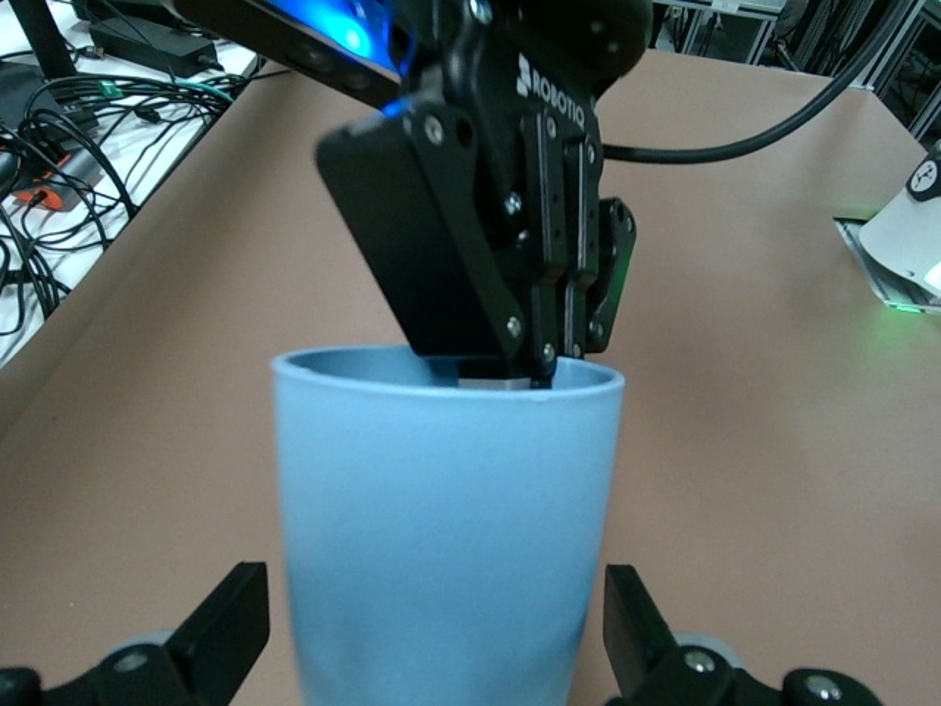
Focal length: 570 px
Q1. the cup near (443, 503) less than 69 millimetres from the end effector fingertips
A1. Yes

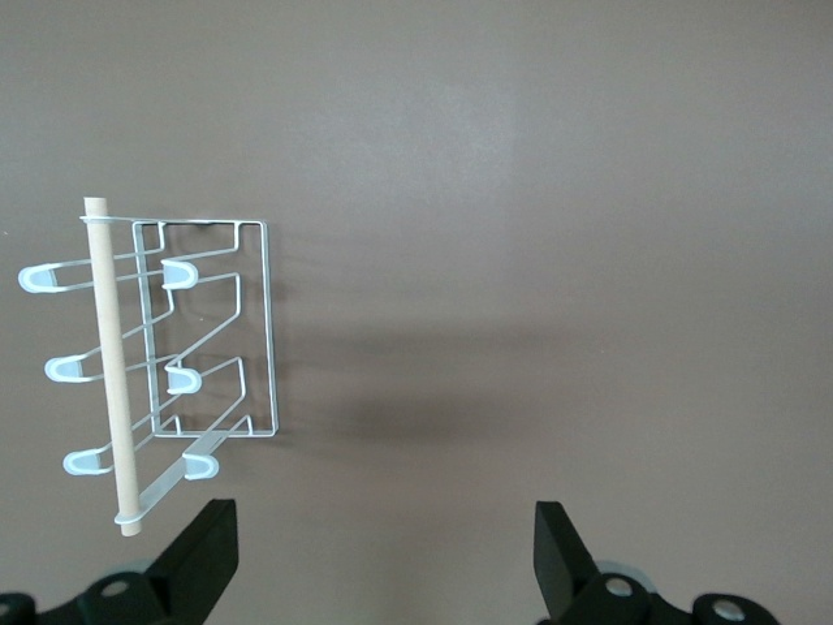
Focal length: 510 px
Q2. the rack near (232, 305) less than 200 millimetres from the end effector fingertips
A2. No

